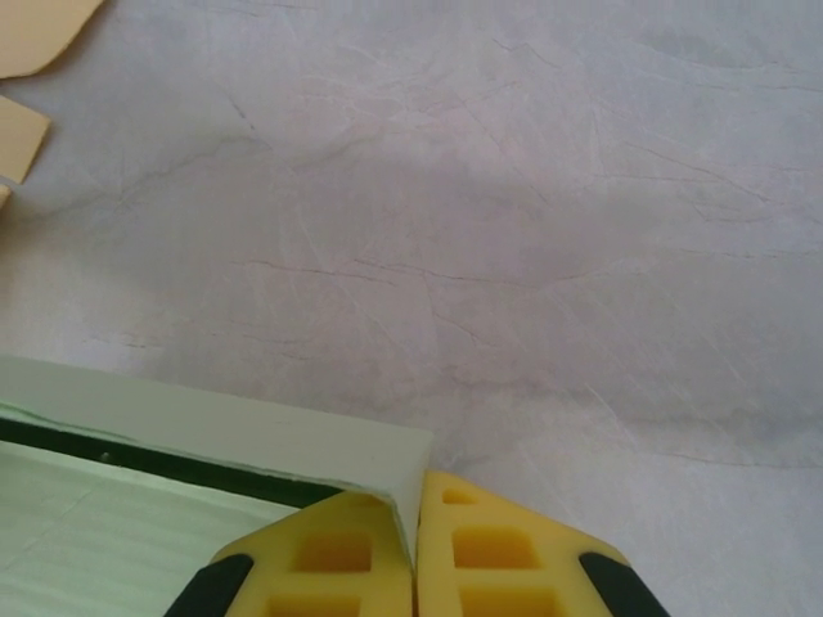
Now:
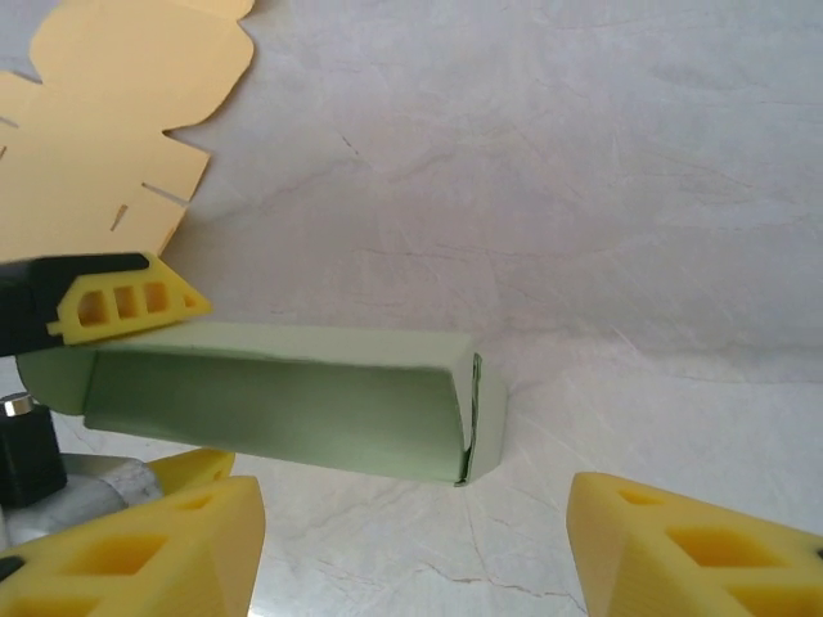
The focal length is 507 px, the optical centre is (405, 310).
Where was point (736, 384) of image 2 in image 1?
[743, 468]
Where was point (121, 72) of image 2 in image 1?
out of view
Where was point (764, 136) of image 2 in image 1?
[784, 133]
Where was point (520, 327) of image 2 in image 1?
[463, 379]
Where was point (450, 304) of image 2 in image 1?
[372, 343]
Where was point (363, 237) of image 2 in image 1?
[257, 245]
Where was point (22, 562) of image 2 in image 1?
on the gripper
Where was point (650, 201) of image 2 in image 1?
[637, 212]
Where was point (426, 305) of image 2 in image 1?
[339, 344]
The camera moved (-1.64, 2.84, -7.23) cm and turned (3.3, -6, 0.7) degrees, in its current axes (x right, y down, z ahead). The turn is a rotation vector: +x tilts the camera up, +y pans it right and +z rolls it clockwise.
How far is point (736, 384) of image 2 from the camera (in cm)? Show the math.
Match in image 1: (743, 468)
Lens distortion: small
Without the rotation = (743, 468) rotated by (-3.3, 6, -0.7) degrees = (837, 510)
Parallax in y = 510 − 384 = 126 px
Pixels from centre = 510 − 310 = 200 px
Depth = (focal length × move down − pixels from centre × move ahead) / parallax = (507 × 2.84 − 200 × (-7.23)) / 126 = (1439.88 − (-1446)) / 126 = 2885.88 / 126 = 22.9 cm
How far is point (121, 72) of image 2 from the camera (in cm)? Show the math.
Match in image 1: out of view, so can't triangulate
Depth ≈ 38.7 cm
